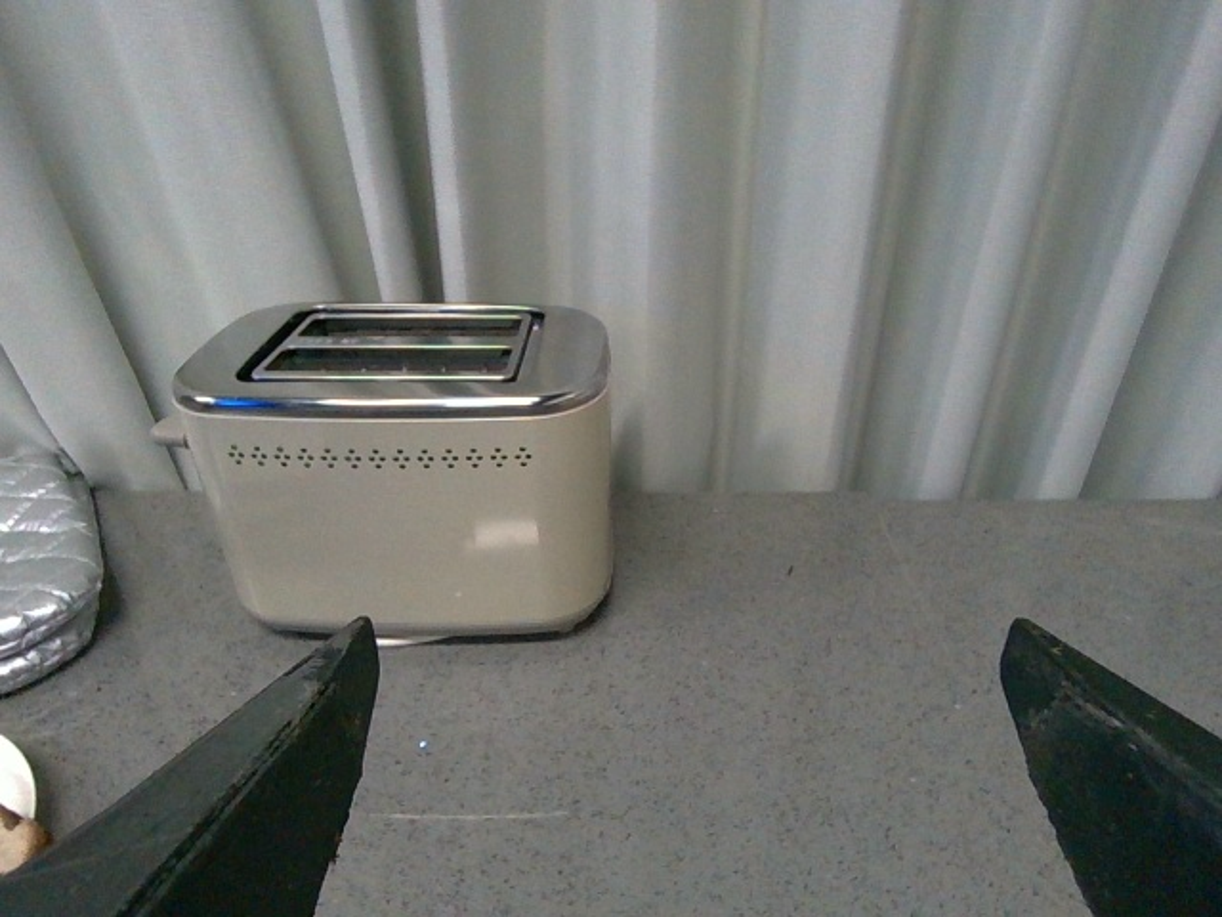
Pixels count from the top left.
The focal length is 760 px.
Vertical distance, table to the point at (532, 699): 0 millimeters
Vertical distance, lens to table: 351 millimeters
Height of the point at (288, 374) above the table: 183 millimeters
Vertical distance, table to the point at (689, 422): 51 millimeters
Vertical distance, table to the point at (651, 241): 213 millimeters
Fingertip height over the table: 281 millimeters
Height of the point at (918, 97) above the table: 308 millimeters
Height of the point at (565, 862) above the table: 0 millimeters
